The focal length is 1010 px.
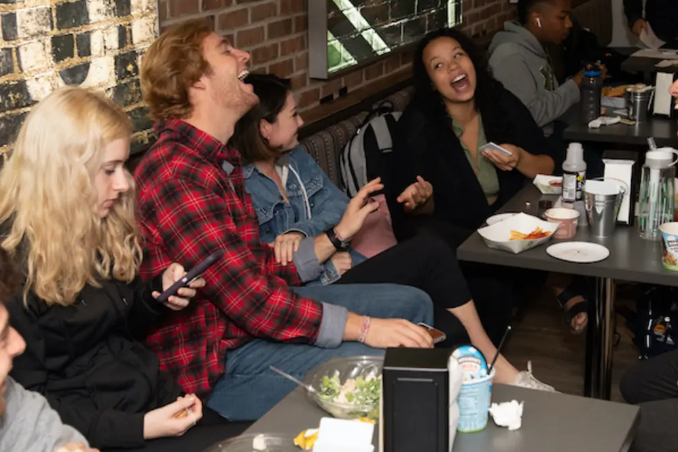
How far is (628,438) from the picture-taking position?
1896 millimetres

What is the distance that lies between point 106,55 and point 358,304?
1046 mm

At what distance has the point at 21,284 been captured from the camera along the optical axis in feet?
6.11

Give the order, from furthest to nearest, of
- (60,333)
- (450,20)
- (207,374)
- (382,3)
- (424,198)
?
(450,20) > (382,3) > (424,198) > (207,374) > (60,333)

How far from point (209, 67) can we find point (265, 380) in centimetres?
89

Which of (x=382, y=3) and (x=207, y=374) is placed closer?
(x=207, y=374)

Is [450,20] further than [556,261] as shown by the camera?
Yes

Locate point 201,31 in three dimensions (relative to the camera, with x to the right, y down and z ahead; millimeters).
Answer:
(-396, -559, 2884)

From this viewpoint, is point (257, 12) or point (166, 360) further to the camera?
point (257, 12)

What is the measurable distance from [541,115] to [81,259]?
298 cm

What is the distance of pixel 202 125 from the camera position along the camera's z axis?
282cm

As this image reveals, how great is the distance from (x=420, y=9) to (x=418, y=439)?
3.66m

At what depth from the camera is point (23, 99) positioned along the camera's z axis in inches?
104

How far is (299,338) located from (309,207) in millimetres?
819

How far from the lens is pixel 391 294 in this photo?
3062 millimetres

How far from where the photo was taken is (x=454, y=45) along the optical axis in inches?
157

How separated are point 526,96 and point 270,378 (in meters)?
2.53

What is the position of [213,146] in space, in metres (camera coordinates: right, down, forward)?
(-0.34, -0.22, 2.75)

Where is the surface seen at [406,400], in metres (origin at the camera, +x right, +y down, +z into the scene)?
(0.11, 0.29, 1.69)

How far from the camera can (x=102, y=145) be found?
7.23 ft

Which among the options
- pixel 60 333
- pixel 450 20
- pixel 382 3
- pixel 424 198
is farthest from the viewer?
pixel 450 20

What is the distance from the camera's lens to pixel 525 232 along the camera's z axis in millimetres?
3080

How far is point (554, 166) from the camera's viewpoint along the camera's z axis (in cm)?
422
